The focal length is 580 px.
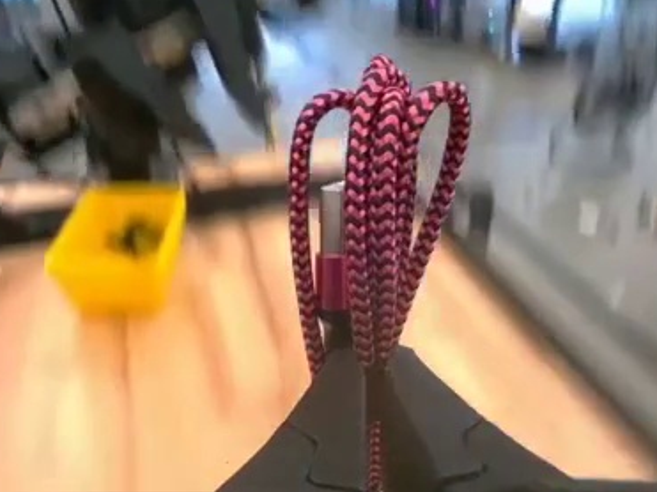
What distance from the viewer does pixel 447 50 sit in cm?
472.2

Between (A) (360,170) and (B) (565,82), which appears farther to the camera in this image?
(B) (565,82)

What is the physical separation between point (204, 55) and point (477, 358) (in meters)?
0.381

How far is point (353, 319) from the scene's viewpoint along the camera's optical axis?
9.9 cm

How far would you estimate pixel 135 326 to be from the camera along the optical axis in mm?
572

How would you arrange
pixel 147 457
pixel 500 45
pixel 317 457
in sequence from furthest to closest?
pixel 500 45, pixel 147 457, pixel 317 457

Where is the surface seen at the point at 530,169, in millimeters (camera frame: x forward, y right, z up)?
(2894, 1000, 379)

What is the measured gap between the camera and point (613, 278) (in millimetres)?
2116

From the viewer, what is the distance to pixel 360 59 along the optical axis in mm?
4459

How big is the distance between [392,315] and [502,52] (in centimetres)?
489.5

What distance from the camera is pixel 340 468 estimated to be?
0.202 ft

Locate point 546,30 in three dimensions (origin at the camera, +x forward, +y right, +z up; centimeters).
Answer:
(438.5, 162.0, 159.8)

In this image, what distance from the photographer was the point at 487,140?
125.75 inches

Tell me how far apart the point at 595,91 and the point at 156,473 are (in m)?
3.021

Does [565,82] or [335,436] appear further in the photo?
[565,82]

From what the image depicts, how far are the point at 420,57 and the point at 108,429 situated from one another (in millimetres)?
4523

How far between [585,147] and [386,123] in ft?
10.944

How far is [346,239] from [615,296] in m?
2.175

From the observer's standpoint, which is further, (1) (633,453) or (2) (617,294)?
(2) (617,294)

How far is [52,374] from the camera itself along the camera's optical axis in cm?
51.4

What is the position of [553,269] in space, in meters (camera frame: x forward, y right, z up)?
(2.155, 0.836, -0.091)

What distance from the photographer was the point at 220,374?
519 mm

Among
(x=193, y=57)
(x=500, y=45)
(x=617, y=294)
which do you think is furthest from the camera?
(x=500, y=45)
